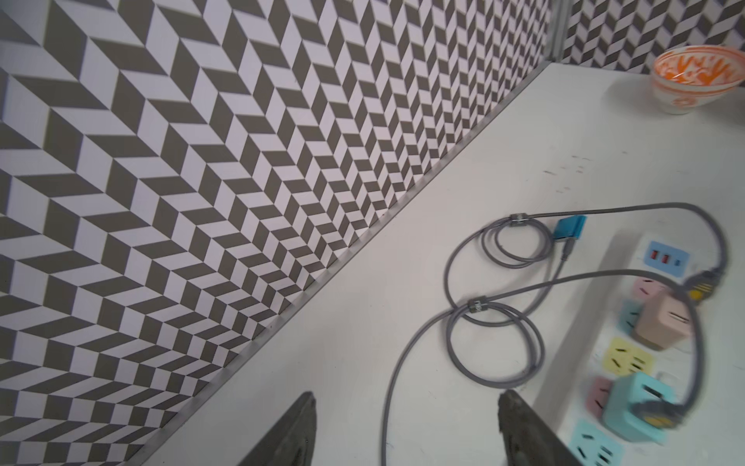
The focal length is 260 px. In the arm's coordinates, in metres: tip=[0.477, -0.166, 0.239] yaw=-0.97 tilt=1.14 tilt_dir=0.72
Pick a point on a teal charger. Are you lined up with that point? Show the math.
Teal charger: pixel (634, 389)
Spot straight below the gripper: (454, 442)
Offset right in the image ≈ 0.146 m
Offset up in the image ≈ 0.024 m
Image right, in the arm's axes = (cos(yaw), sin(yaw)) = (cos(-0.97), sin(-0.97)) = (0.565, -0.825)
Image up, in the arm's axes = (-sin(yaw), cos(yaw)) = (0.825, 0.565)
Move = offset right · image right + offset up · image up = 0.146 · (0.565, -0.825) + 0.024 · (0.825, 0.565) = (0.102, -0.107) m
Target = tip + move = (0.477, -0.166) + (0.102, -0.107) = (0.579, -0.273) m
Distance to move = √(0.102² + (-0.107)²) = 0.148 m
Lined up (within 0.02 m)? 0.148 ≥ 0.02, so no
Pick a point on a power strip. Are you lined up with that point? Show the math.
Power strip: pixel (598, 355)
Spot straight below the gripper: (454, 442)
Offset right in the image ≈ 0.152 m
Offset up in the image ≈ 0.062 m
Image right, in the arm's axes = (cos(yaw), sin(yaw)) = (cos(-0.97), sin(-0.97)) = (0.565, -0.825)
Image up, in the arm's axes = (-sin(yaw), cos(yaw)) = (0.825, 0.565)
Move = offset right · image right + offset up · image up = 0.152 · (0.565, -0.825) + 0.062 · (0.825, 0.565) = (0.137, -0.090) m
Target = tip + move = (0.477, -0.166) + (0.137, -0.090) = (0.614, -0.256) m
Distance to move = √(0.137² + (-0.090)²) = 0.164 m
Lined up (within 0.02 m)? 0.164 ≥ 0.02, so no
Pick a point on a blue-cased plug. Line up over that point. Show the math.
Blue-cased plug: pixel (570, 225)
Spot straight below the gripper: (454, 442)
Offset right in the image ≈ 0.182 m
Offset up in the image ≈ 0.213 m
Image right, in the arm's axes = (cos(yaw), sin(yaw)) = (cos(-0.97), sin(-0.97)) = (0.565, -0.825)
Image up, in the arm's axes = (-sin(yaw), cos(yaw)) = (0.825, 0.565)
Move = offset right · image right + offset up · image up = 0.182 · (0.565, -0.825) + 0.213 · (0.825, 0.565) = (0.279, -0.030) m
Target = tip + move = (0.477, -0.166) + (0.279, -0.030) = (0.756, -0.196) m
Distance to move = √(0.279² + (-0.030)²) = 0.281 m
Lined up before moving (within 0.02 m)? 0.281 ≥ 0.02, so no
